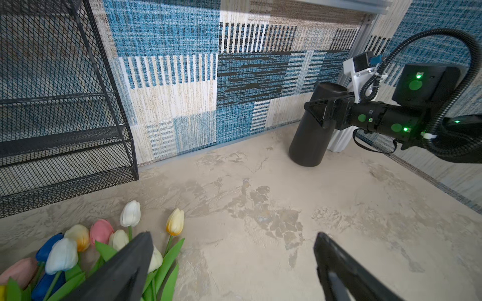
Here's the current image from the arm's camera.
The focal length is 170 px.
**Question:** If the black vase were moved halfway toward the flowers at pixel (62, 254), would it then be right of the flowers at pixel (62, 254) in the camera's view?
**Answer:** yes

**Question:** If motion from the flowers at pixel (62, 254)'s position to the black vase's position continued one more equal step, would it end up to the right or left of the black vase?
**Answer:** right

